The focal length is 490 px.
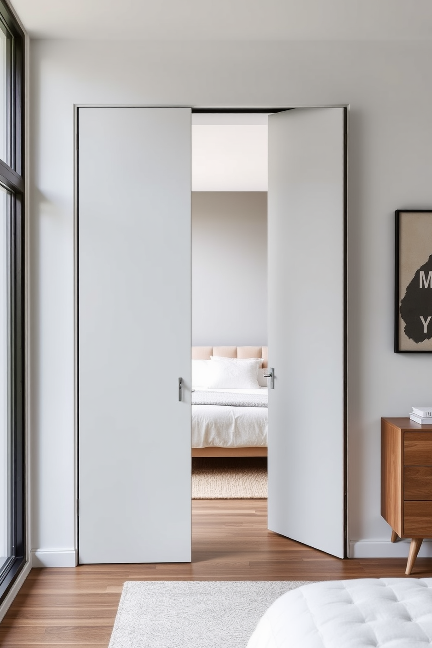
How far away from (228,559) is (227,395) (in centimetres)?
194

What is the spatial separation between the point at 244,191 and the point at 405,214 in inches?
130

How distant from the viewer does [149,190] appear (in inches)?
103

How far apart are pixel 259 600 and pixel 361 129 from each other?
2429 millimetres

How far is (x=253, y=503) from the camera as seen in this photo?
11.4 feet

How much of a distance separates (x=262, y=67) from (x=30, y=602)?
2.89m

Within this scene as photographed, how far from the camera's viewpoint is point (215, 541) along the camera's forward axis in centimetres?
285

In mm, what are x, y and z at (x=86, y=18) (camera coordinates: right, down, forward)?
(-633, -1498, 2434)

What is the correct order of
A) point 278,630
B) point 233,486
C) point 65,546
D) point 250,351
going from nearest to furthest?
1. point 278,630
2. point 65,546
3. point 233,486
4. point 250,351

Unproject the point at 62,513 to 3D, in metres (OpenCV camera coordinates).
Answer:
(-0.81, 1.01, 2.61)

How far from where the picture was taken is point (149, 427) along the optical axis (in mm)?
2629

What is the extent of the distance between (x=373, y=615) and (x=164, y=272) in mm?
1852

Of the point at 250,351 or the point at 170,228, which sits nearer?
the point at 170,228

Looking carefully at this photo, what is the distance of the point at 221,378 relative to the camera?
5.06m

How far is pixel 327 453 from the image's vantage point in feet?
8.75

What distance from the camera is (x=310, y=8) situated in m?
2.38

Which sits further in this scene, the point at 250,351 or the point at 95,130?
the point at 250,351

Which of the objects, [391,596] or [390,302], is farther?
[390,302]

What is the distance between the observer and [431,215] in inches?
105

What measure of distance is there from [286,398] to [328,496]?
0.57 meters

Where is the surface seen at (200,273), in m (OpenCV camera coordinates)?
(-0.18, -0.59, 5.79)

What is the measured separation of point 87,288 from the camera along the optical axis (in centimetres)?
263

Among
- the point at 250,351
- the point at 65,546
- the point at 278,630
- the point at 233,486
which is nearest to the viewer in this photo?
the point at 278,630
